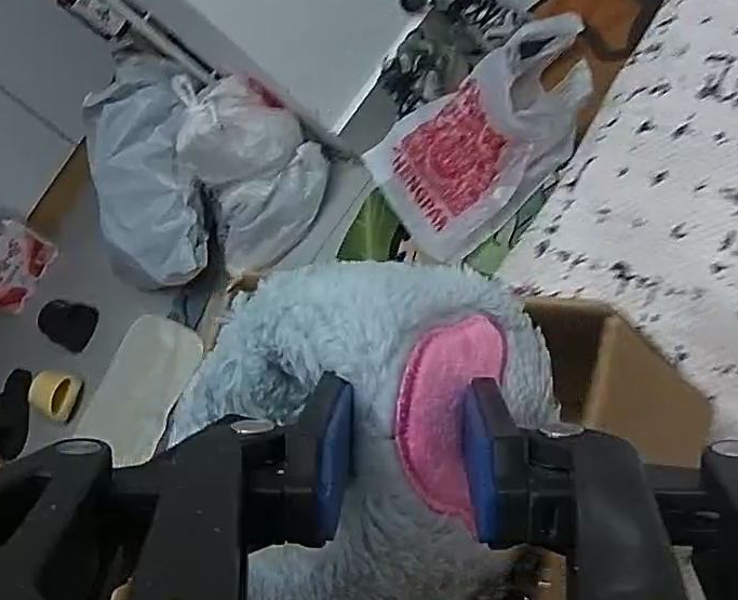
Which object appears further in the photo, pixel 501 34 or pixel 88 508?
pixel 501 34

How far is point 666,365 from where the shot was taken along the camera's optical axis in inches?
8.45

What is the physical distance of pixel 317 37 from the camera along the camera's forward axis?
1.263 m

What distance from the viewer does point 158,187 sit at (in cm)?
139.0

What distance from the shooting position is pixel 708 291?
278 millimetres

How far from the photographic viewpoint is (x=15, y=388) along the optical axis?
1.838m

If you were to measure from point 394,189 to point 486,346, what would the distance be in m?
1.008

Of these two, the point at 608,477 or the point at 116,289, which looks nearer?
the point at 608,477

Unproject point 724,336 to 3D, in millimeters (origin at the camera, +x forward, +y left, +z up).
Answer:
(270, -126, -16)

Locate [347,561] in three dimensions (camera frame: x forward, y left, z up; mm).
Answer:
(145, 4, -49)

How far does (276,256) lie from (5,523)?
129.7 cm

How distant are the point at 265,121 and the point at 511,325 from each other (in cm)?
119.3

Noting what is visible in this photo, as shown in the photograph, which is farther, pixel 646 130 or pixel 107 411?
pixel 107 411

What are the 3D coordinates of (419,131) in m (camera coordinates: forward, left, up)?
(1.131, -0.072, 0.239)

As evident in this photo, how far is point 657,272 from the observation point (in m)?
0.298

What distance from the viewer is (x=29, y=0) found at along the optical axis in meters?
2.064

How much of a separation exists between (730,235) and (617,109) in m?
0.101

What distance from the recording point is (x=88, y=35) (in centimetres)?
218.6

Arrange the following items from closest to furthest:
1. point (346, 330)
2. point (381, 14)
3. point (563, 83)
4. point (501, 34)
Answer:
1. point (346, 330)
2. point (563, 83)
3. point (501, 34)
4. point (381, 14)

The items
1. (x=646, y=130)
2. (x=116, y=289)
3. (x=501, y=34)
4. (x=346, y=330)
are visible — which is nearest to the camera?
(x=346, y=330)

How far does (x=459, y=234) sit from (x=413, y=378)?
93.3cm

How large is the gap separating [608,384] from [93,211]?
6.887 ft

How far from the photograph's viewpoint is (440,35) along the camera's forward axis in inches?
48.15
